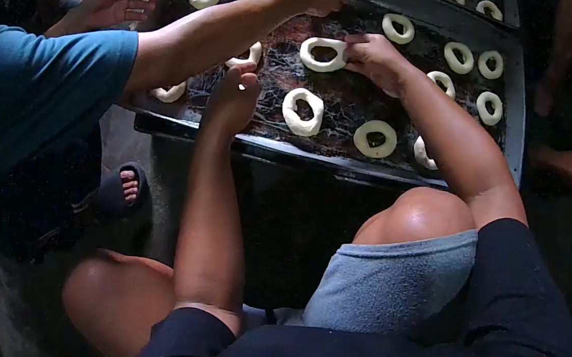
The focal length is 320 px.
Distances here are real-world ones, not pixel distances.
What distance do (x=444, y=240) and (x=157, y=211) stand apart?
619 millimetres

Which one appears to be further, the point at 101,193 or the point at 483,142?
the point at 101,193

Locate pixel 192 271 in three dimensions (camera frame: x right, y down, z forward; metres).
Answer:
(-0.114, 0.115, 0.362)

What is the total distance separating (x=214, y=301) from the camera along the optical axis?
0.359m

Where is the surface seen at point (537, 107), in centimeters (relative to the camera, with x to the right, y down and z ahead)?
(64.4, -16.6, 60.0)

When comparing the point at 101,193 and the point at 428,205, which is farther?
the point at 101,193

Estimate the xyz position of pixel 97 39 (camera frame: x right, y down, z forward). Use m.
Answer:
(-0.202, -0.141, 0.265)

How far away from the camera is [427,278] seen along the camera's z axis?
0.281m

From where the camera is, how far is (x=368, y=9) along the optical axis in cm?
57.1

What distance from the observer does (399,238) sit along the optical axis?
30.0cm

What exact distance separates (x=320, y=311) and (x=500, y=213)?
27.9cm

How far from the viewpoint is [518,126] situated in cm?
52.7

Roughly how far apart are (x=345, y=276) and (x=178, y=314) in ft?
0.698

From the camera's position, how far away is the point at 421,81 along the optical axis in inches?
16.14

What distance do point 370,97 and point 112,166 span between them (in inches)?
24.39

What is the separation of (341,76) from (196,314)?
47.0 cm

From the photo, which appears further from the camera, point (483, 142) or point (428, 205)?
point (483, 142)

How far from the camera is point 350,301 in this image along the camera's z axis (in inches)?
14.19

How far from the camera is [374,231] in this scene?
0.340m

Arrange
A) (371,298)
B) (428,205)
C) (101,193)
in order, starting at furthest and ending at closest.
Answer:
(101,193)
(371,298)
(428,205)

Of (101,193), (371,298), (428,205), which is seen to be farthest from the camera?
(101,193)

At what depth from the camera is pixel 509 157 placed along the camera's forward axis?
0.545 m

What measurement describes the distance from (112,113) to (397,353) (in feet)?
2.515
